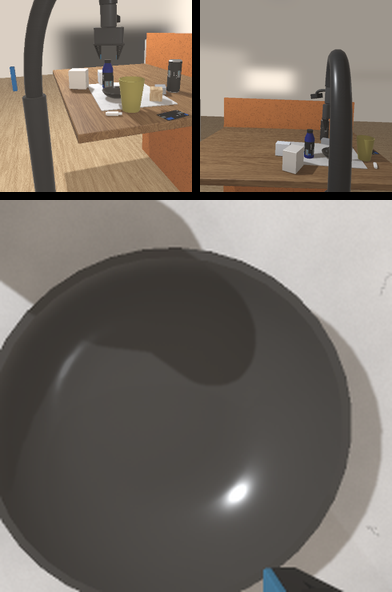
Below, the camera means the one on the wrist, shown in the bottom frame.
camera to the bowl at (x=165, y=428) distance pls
The bowl at (x=165, y=428) sits about 293mm away.
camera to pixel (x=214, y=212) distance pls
Pixel (x=214, y=212) sits about 282mm away.
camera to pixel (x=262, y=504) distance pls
Pixel (x=262, y=504) sits about 296mm away.
